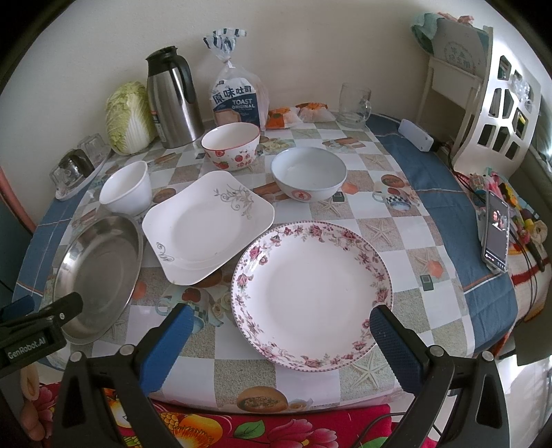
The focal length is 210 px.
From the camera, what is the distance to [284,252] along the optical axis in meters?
0.27

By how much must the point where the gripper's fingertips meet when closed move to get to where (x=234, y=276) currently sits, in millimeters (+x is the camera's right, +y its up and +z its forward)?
(-51, 0, 97)

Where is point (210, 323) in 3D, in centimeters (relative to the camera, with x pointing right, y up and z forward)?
(-8.1, -9.4, 22.5)

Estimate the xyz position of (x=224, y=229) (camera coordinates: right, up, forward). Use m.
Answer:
(-0.079, 0.019, 0.295)

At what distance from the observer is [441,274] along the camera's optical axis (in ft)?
0.81

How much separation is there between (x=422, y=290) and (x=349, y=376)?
0.15 metres

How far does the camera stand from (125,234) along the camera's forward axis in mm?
297

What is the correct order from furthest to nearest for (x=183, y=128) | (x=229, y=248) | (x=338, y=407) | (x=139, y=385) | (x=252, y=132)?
(x=183, y=128)
(x=252, y=132)
(x=229, y=248)
(x=338, y=407)
(x=139, y=385)

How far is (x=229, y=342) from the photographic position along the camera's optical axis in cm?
21.3

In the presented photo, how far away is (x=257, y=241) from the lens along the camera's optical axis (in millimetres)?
253

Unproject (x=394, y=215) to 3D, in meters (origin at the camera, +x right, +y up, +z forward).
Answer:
(0.188, 0.045, 0.311)

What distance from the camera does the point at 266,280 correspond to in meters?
0.25

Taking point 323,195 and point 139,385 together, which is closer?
point 139,385

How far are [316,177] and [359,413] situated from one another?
0.34 metres

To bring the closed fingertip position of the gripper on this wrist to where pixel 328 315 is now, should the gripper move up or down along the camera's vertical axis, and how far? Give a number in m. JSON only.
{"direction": "down", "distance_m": 0.045}

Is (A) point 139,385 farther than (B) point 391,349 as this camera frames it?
No

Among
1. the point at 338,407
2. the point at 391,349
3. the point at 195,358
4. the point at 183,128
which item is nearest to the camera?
the point at 391,349

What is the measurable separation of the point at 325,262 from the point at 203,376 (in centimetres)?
20.1

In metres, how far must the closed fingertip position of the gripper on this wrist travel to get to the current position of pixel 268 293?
0.12

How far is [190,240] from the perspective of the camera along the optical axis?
0.29m

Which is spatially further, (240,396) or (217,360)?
(217,360)

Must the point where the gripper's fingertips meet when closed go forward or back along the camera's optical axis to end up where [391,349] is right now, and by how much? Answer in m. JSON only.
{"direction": "back", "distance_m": 0.053}

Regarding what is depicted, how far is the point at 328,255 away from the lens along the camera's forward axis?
0.27 meters

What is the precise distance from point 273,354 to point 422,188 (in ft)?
1.32

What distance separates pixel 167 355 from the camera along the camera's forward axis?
0.237ft

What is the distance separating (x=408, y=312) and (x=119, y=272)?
42.1 cm

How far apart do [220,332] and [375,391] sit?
187 millimetres
